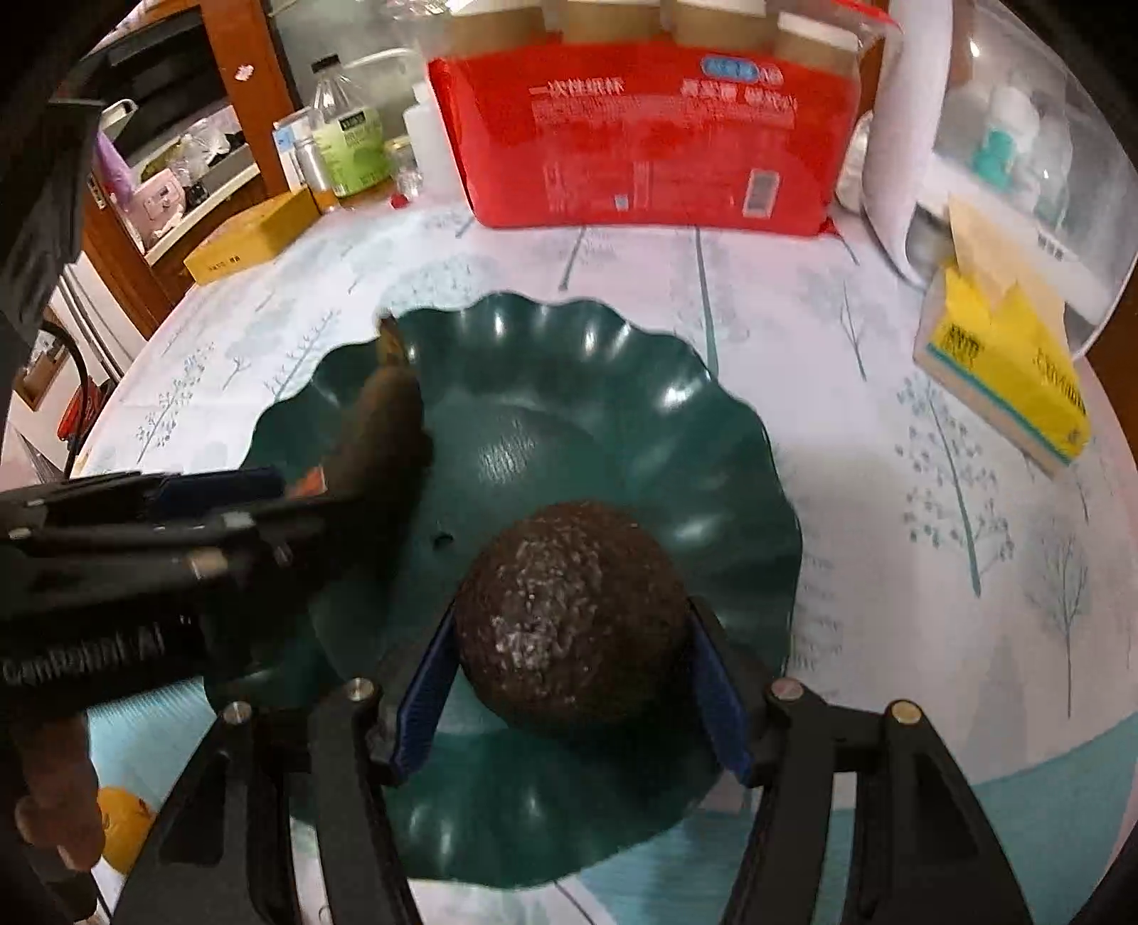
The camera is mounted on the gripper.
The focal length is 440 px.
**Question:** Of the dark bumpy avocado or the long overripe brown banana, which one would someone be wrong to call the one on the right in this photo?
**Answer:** the long overripe brown banana

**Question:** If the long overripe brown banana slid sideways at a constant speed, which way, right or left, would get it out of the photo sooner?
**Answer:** left

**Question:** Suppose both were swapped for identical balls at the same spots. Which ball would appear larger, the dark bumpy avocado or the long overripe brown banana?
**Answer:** the dark bumpy avocado

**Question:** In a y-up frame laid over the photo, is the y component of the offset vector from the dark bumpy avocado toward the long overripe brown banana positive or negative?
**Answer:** positive

